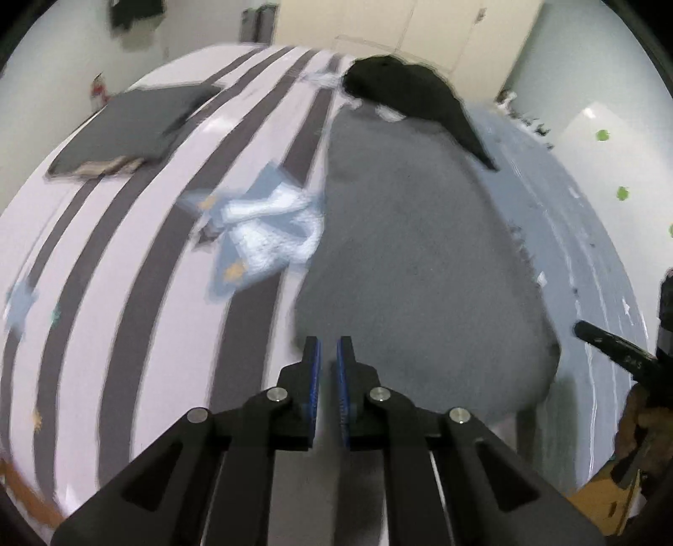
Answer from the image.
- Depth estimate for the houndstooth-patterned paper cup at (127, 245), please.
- I don't see a houndstooth-patterned paper cup.
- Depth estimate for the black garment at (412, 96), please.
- 466 millimeters
